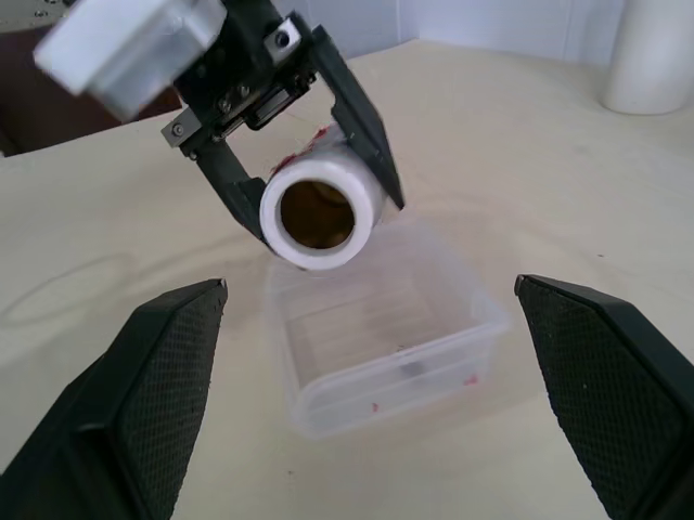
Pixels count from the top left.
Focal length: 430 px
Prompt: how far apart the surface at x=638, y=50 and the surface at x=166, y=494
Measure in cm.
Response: Somewhere around 51.7 centimeters.

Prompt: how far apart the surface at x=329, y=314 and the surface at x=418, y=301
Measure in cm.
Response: Somewhere around 5.6 centimeters.

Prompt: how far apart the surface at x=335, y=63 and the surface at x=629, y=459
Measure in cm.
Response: Somewhere around 15.5 centimeters.

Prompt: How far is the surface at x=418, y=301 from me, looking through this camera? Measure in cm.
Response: Estimated at 26.4 centimeters.

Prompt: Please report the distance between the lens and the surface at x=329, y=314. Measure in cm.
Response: It's roughly 26.4 centimeters from the lens.

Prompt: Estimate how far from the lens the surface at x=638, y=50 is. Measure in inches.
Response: Approximately 15.8 inches.

